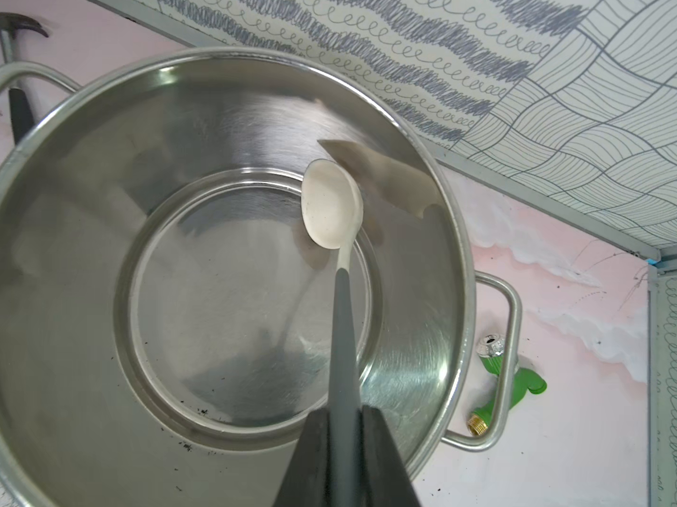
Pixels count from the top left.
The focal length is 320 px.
is the spot at pixel [555, 251] further away than 40 inches from cam
(yes/no)
No

Which is further off, the spot at pixel [439, 59] or the spot at pixel [411, 469]?
I'd go with the spot at pixel [439, 59].

Give me the depth of the spot at pixel [406, 461].
I'd estimate 6.9 inches.

How far from the camera would you say the spot at pixel [526, 249] is?
Close to 16.7 inches.

Need the closer of the spot at pixel [503, 141] and the spot at pixel [287, 149] to the camera.
The nearer one is the spot at pixel [287, 149].

how far is the spot at pixel [503, 141] from the spot at pixel [555, 251] in real life
About 6.3 inches.

